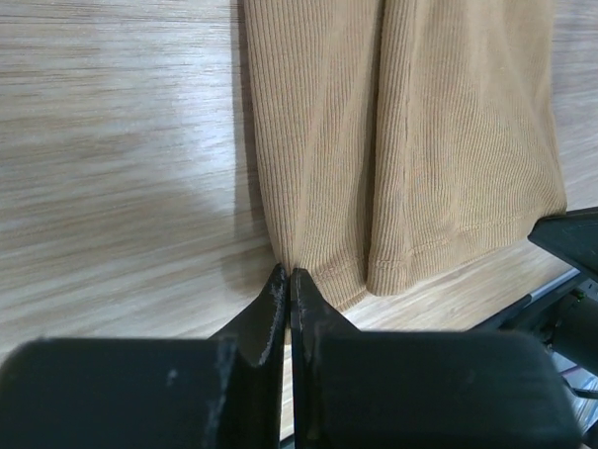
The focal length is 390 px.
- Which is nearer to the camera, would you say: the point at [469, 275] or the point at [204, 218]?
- The point at [204, 218] is nearer.
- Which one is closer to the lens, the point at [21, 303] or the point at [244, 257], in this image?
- The point at [21, 303] is nearer.
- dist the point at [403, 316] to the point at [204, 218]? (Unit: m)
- Just about 0.152 m.
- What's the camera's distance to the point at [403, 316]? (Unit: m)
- 0.236 m.
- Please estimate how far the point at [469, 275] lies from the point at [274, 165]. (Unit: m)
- About 0.187 m apart.
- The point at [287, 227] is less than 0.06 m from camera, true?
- No
